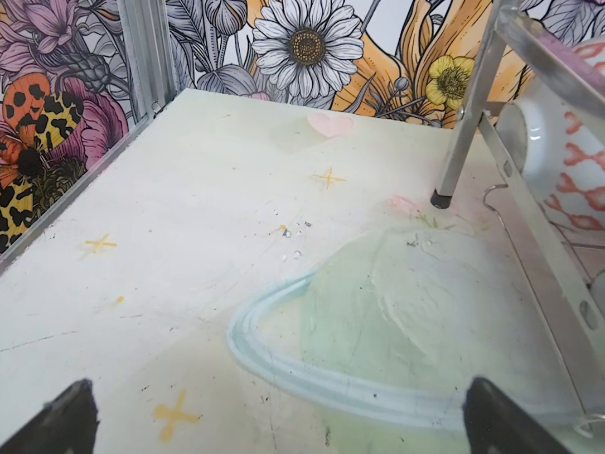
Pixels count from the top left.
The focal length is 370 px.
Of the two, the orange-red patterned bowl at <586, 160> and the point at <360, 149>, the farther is the point at <360, 149>.
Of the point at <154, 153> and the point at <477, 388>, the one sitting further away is the point at <154, 153>.
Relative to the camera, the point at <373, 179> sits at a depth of 13.8 in.
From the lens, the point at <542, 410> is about 8.7 in away.
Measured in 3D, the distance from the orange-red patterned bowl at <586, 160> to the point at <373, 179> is 6.8 in.
